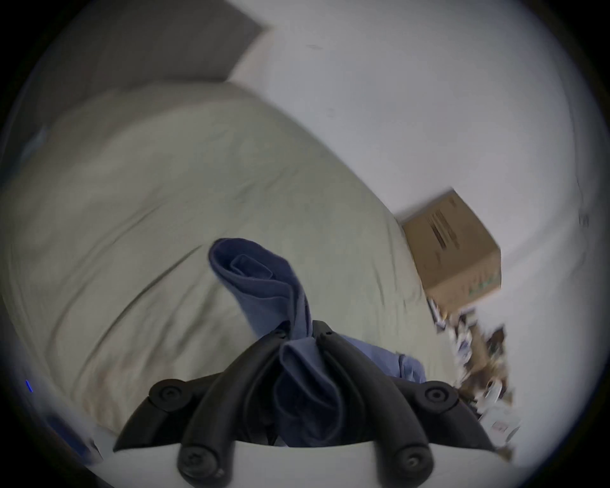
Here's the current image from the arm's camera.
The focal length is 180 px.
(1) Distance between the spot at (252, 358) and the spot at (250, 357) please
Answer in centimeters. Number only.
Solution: 0.2
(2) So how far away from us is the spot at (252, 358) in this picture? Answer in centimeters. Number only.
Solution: 6.7
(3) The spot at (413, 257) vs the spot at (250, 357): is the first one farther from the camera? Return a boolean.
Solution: True
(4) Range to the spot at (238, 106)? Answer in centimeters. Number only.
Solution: 53.0
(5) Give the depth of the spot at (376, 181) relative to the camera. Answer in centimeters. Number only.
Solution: 106.2
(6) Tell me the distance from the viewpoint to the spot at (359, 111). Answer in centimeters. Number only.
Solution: 77.7
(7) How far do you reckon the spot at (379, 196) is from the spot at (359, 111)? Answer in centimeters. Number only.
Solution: 57.1
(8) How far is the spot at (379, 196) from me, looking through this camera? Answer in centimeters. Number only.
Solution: 113.3
